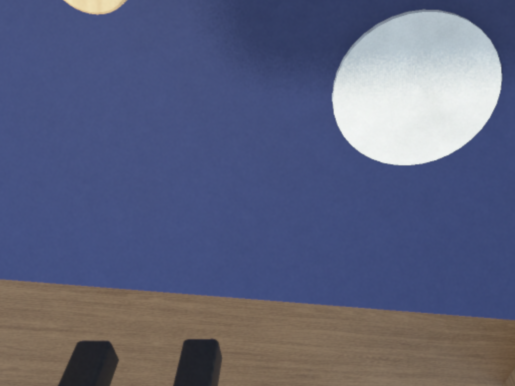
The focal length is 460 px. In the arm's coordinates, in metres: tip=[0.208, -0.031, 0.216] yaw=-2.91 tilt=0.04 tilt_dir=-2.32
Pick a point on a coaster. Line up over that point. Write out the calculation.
Coaster: pixel (416, 87)
Where the gripper would land: (222, 87)
Error right in the picture ≈ 0.113 m
Error up in the picture ≈ -0.003 m
Picture right, in the arm's axes = (cos(yaw), sin(yaw)) = (cos(-2.91), sin(-2.91)) = (-0.973, -0.230)
Picture up, in the arm's axes = (-sin(yaw), cos(yaw)) = (0.230, -0.973)
Move = error right · picture right + error up · picture up = 0.113 · (-0.973, -0.230) + (-0.003) · (0.230, -0.973) = (-0.111, -0.023) m
Goal = tip + move = (0.208, -0.031) + (-0.111, -0.023) = (0.097, -0.054) m
Distance to move = √((-0.111)² + (-0.023)²) = 0.113 m
Lined up to begin with (within 0.02 m)? 0.113 ≥ 0.02, so no
